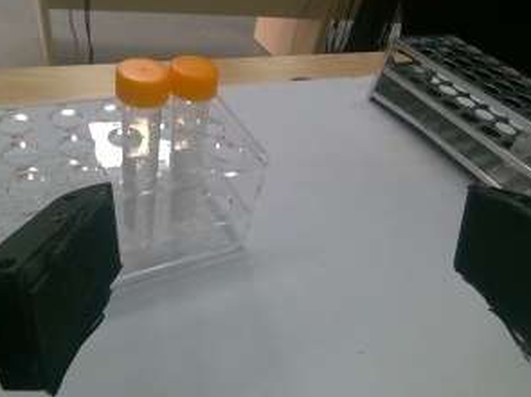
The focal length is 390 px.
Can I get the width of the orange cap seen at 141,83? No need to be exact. about 2 cm
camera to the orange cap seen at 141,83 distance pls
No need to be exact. about 15 cm
